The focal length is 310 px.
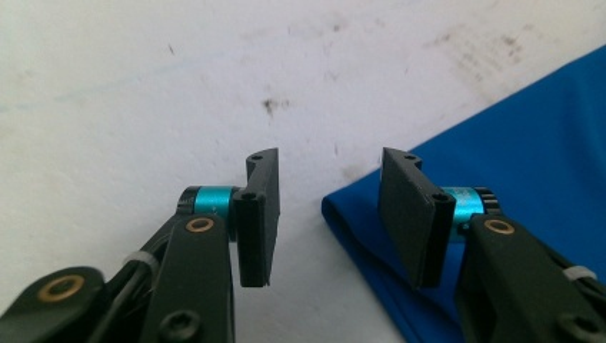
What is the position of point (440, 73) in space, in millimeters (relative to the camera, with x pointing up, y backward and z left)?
(58, -184, -82)

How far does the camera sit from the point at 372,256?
0.392 feet

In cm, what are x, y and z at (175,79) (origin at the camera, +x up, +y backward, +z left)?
(4.4, -14.6, 6.1)

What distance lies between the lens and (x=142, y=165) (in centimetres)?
12.2

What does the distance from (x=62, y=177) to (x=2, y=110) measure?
4.2 centimetres

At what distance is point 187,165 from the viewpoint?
0.412 ft

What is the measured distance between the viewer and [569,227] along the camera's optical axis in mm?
139

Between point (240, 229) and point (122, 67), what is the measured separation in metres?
0.12

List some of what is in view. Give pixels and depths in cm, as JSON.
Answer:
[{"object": "blue cloth", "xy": [499, 143], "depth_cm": 16.0}]

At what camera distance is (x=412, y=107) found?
0.17 m

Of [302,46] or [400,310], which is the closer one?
[400,310]

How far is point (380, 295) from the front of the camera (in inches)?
4.44

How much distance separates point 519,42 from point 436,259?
0.708ft

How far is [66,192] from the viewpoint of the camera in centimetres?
11.2

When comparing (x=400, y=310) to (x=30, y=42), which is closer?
(x=400, y=310)

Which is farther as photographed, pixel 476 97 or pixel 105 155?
pixel 476 97

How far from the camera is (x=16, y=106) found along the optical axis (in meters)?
0.12

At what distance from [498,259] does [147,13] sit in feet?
0.62
